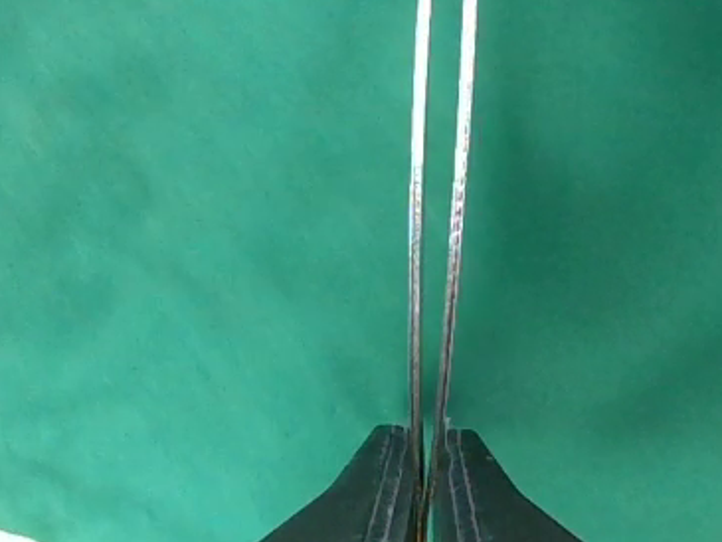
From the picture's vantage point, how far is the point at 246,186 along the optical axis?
13.7 cm

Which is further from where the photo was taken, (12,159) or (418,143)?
(12,159)

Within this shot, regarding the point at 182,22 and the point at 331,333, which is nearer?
the point at 182,22

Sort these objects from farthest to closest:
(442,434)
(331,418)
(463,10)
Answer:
(331,418) > (442,434) > (463,10)

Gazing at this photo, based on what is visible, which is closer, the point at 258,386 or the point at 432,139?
the point at 432,139

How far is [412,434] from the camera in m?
0.14

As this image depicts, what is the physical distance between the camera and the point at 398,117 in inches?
4.84

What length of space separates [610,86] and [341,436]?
9.1 cm

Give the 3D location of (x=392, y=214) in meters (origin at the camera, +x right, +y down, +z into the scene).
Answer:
(0.006, -0.009, 0.132)

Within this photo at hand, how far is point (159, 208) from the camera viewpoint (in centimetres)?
14.4

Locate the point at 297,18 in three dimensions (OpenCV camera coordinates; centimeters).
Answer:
(-0.9, -3.7, 11.9)

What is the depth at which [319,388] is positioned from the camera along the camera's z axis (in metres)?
0.16

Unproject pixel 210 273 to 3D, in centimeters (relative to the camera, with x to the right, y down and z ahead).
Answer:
(-2.8, 0.1, 14.9)

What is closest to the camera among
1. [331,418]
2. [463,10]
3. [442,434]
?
[463,10]

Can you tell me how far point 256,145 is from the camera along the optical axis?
132mm

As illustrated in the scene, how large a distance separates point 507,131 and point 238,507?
0.12m

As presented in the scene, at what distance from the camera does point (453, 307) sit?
136 mm

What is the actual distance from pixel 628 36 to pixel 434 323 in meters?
0.06

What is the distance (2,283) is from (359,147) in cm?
8.4

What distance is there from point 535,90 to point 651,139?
0.02m

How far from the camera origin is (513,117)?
118 millimetres

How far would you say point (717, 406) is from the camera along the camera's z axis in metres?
0.14

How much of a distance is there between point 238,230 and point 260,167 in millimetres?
14
